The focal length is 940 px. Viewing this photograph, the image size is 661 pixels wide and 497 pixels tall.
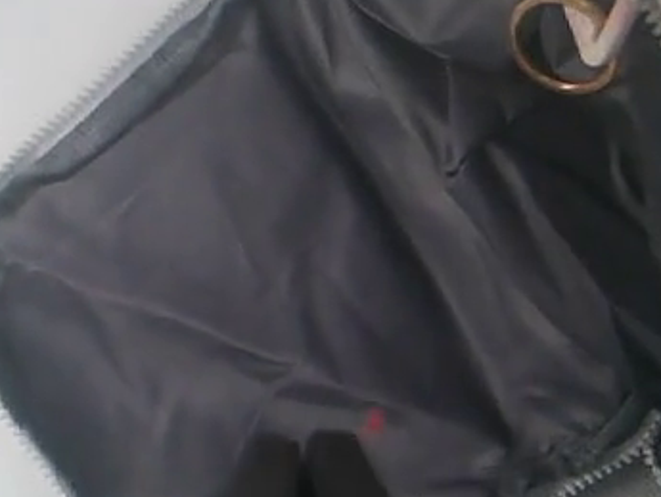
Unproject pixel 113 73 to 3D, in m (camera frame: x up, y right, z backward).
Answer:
(0.058, -0.071, -0.308)

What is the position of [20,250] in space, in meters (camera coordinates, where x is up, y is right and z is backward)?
(-0.001, -0.104, -0.312)

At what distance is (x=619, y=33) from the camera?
0.782 ft

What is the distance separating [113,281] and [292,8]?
0.352 ft

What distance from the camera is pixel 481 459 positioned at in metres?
0.320

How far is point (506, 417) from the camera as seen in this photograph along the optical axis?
31.9 centimetres

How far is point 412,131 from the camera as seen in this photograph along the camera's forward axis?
0.299m

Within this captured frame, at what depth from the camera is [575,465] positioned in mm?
318

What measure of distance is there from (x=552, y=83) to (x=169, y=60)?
0.124m

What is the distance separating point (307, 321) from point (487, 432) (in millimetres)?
71

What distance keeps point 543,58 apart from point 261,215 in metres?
0.103

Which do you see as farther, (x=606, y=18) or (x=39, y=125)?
(x=39, y=125)

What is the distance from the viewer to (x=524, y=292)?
11.94 inches

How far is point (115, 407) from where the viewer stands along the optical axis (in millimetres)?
315

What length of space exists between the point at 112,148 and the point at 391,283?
4.05 inches

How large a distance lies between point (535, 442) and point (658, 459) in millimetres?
39

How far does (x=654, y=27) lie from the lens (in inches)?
9.38

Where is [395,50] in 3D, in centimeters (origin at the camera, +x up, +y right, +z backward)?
(6.2, 2.0, -29.7)

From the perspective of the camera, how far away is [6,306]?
31.4 cm
